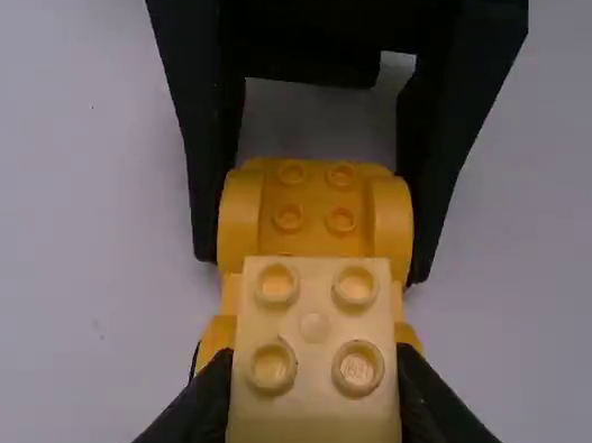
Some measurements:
[request] Work out how far the pale yellow block at [315, 314] is from the camera's viewpoint.
[reply] 3.5 in
[request] In terms of depth, which comes first from the camera: pixel [354, 208] or pixel [39, 128]?
[reply] Pixel [354, 208]
[request] Seen from the camera, which is farther off, pixel [564, 382] or pixel [146, 117]?
[reply] Pixel [146, 117]
[request] Where along the depth axis is pixel [576, 75], counting from the camera?
[reply] 7.8 in
[request] What is the depth value of pixel [297, 144]?
[reply] 6.9 in
[request] Give me the range from the camera to pixel [311, 201].
[reply] 5.2 in
[request] How far is pixel [297, 144] from the pale yellow block at [315, 314]?
[reply] 3.9 in
